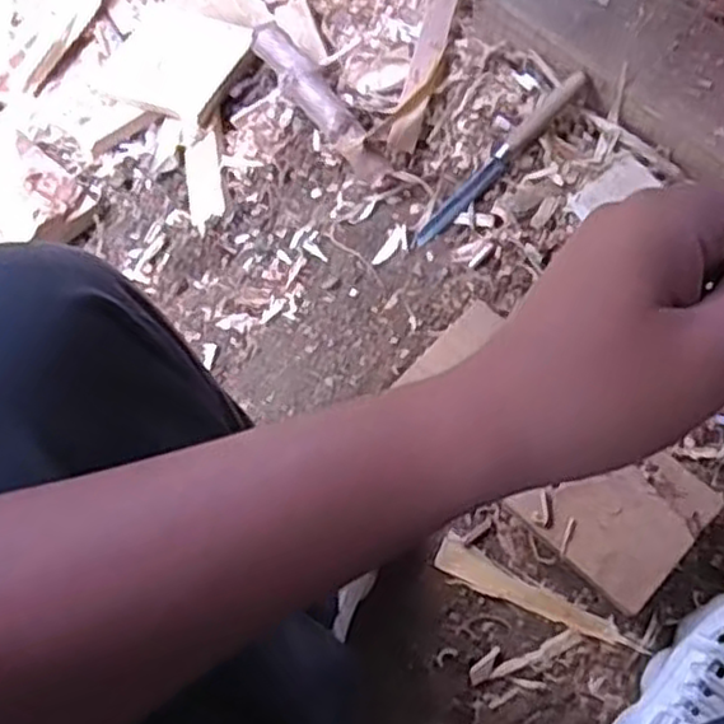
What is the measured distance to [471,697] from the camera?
2.330 feet

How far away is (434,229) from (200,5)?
486mm

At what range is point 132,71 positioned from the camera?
1.081m

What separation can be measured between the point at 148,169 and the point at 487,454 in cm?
81.4

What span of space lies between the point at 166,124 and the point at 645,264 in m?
0.859

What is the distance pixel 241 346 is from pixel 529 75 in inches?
15.51

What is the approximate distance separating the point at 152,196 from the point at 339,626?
1.720 ft

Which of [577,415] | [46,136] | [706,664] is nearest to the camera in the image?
[577,415]

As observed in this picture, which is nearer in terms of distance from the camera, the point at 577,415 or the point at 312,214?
the point at 577,415

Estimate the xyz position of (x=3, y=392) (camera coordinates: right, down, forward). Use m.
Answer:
(-0.136, 0.011, 0.341)

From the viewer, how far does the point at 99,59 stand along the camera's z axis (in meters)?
1.140

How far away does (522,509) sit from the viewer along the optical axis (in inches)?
27.66

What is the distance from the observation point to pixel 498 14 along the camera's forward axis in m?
0.847

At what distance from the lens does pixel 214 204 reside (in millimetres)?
912

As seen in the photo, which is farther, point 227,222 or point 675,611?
point 227,222

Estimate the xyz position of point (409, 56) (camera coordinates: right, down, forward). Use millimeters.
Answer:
(51, -330, 924)

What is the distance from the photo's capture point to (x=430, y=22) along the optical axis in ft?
2.962

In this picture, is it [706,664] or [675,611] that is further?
[675,611]

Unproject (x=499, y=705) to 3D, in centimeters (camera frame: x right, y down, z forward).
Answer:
(11.2, 27.7, 70.9)

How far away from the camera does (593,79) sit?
2.657ft

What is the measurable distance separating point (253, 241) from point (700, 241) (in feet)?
2.202

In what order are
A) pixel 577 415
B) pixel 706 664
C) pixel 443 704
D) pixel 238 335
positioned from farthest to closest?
pixel 238 335
pixel 443 704
pixel 706 664
pixel 577 415

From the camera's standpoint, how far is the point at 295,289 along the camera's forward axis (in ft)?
2.804
